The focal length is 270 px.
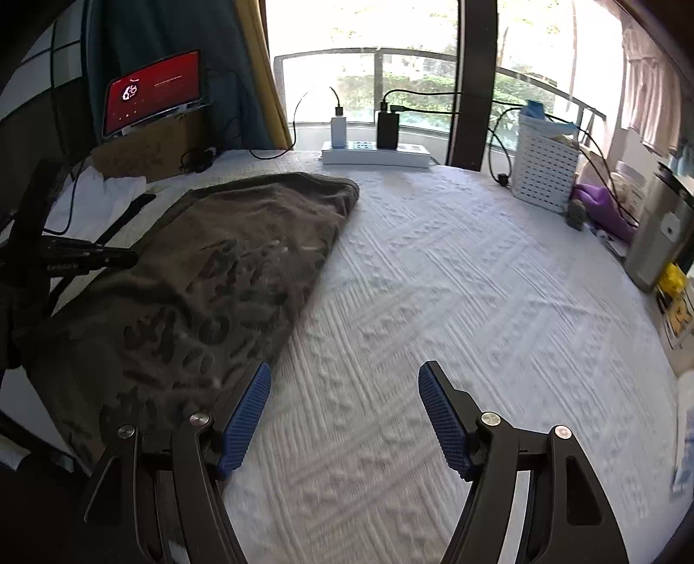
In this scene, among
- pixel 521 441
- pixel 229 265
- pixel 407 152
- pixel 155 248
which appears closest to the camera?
pixel 521 441

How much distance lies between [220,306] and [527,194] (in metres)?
0.435

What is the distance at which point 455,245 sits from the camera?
246 millimetres

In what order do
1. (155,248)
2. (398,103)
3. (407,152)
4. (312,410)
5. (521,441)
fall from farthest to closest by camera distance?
1. (398,103)
2. (407,152)
3. (155,248)
4. (312,410)
5. (521,441)

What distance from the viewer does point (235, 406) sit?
80 mm

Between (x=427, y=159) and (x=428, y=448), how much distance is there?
0.434 metres

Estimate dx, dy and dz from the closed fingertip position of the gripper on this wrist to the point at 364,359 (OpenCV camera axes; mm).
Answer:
(11, 3, 35)

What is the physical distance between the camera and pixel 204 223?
0.838ft

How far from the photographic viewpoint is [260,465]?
11.8cm

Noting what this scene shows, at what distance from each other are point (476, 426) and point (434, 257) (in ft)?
0.603

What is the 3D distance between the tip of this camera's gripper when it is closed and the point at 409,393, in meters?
0.045

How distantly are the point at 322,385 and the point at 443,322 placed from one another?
0.095 metres

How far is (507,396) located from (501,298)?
0.290ft

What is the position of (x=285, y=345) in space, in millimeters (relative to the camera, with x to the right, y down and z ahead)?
(-39, 33, 173)

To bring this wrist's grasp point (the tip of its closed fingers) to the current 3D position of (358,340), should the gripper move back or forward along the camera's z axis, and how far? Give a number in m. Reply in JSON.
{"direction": "forward", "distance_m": 0.045}

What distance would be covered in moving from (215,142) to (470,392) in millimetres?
669

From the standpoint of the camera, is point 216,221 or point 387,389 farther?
point 216,221

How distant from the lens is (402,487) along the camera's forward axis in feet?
0.354

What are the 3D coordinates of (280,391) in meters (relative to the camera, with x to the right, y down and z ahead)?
(-0.039, 0.057, 0.150)

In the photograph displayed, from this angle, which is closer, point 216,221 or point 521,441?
point 521,441

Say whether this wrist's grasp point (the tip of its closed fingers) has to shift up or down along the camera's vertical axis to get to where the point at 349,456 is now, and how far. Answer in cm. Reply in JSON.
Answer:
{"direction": "down", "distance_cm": 4.7}

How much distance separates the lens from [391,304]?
0.196 metres

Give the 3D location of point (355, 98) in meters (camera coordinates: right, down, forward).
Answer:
(0.077, -1.459, 1.570)

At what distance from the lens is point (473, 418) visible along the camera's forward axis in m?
0.073

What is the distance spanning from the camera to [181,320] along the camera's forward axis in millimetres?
168

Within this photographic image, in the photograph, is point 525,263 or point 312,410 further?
point 525,263

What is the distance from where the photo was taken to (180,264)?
0.691 feet
